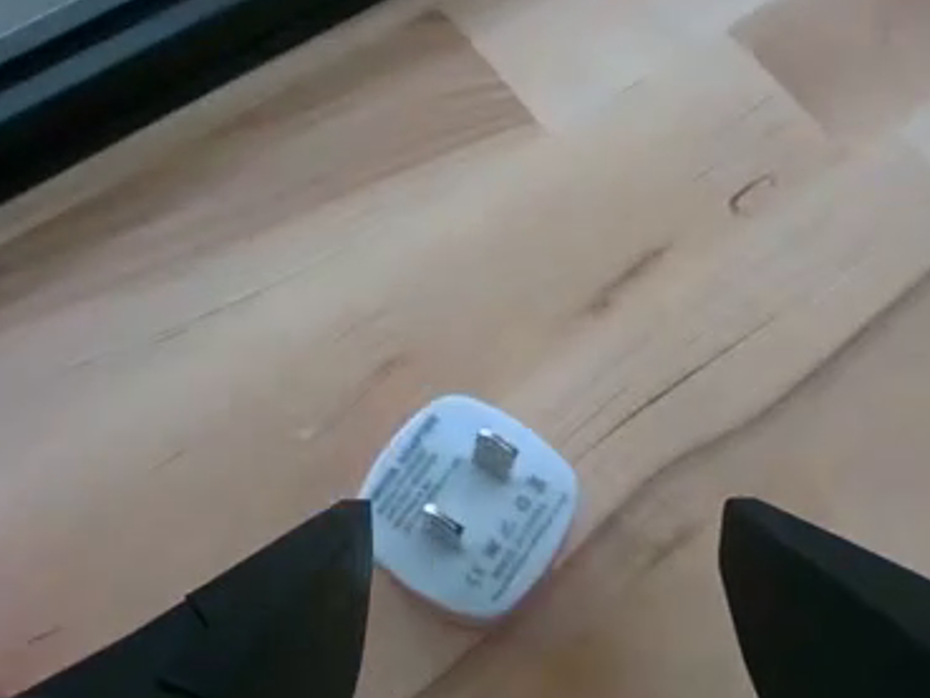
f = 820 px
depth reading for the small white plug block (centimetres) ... 11.9
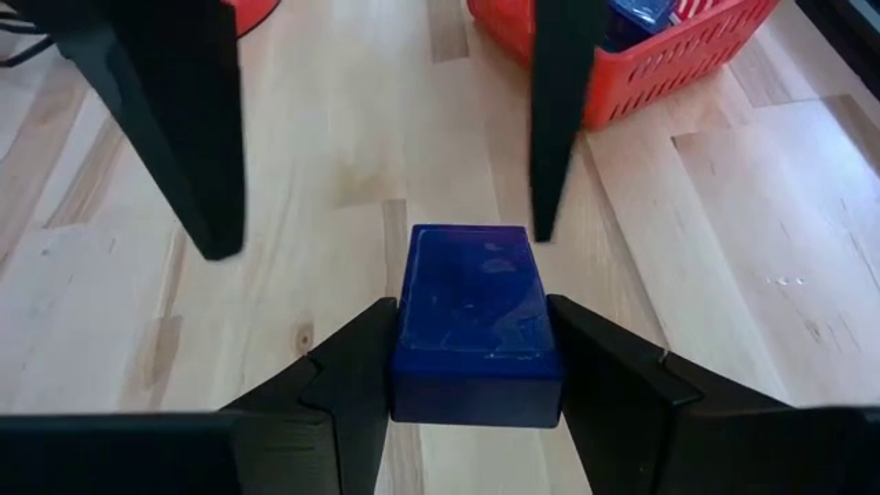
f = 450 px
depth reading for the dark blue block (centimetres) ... 9.8
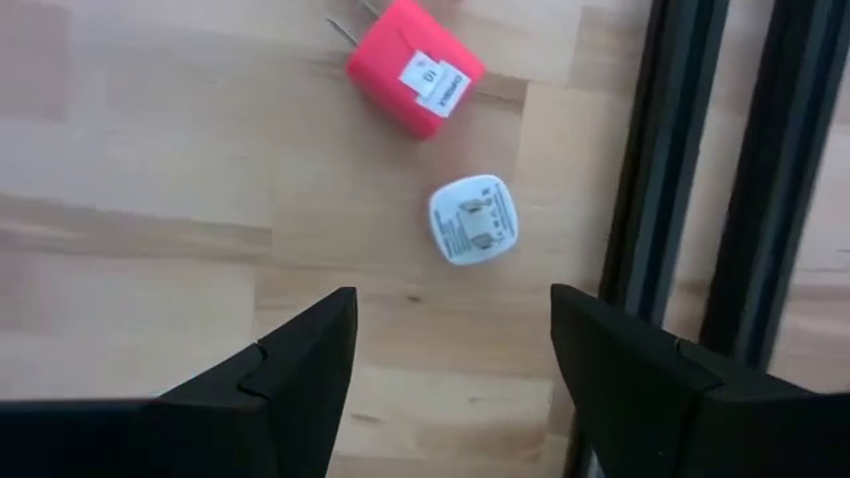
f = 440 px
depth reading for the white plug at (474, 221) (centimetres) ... 15.4
